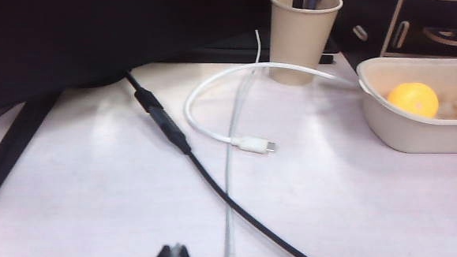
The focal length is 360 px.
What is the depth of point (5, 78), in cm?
28.2
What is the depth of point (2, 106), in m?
0.295
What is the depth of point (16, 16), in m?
0.261
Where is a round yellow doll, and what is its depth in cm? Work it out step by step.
Position in the image: (413, 99)
Edges: (391, 90), (438, 105)
Size in the image = √((438 - 391)² + (105 - 90)²) = 49 px
Actual size ≈ 4.4 cm
Depth = focal length · actual size / size in the image = 360 · 4.4 / 49 = 32.3 cm
